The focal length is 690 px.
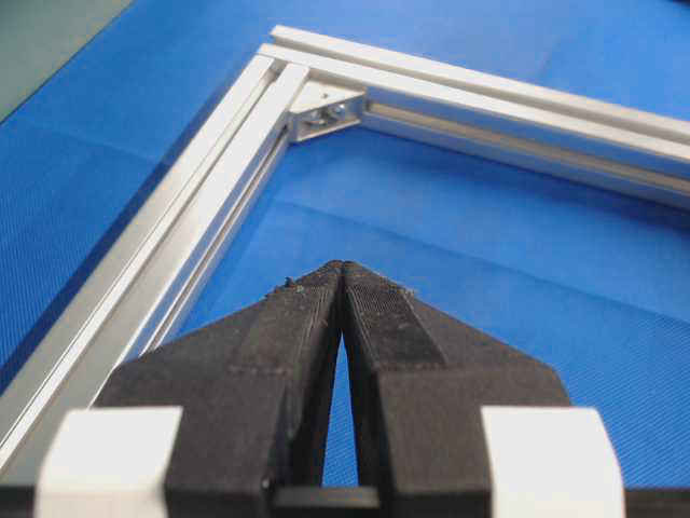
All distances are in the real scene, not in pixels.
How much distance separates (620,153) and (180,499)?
304 millimetres

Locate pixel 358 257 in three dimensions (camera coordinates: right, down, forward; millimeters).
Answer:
(11, 1, 296)

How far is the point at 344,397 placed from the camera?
24.6 cm

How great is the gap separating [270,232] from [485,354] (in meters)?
0.23

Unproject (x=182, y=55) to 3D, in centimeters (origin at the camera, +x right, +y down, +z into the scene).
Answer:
(-8.5, -11.3, 39.0)

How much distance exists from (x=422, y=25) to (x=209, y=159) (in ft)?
0.64

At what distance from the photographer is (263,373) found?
7.6cm

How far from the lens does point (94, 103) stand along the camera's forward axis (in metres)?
0.36

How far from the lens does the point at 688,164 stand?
0.31m

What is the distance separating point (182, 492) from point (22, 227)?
0.880 feet

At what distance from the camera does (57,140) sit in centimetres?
33.7

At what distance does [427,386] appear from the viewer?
7.3 cm

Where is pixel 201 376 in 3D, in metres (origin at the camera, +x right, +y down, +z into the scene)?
(-0.015, 0.013, 0.076)

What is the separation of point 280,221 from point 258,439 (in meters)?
0.24

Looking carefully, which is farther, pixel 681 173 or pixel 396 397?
pixel 681 173

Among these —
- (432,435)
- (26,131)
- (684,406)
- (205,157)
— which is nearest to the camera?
(432,435)

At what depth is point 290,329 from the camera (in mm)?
96

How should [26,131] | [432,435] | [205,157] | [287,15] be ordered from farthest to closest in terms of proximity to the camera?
[287,15] > [26,131] > [205,157] > [432,435]

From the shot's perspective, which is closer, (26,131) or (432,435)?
(432,435)

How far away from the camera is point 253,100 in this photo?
0.33m

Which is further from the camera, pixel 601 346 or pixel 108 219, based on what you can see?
pixel 108 219

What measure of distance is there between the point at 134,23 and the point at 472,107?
21.5 cm

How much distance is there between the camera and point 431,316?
102 mm
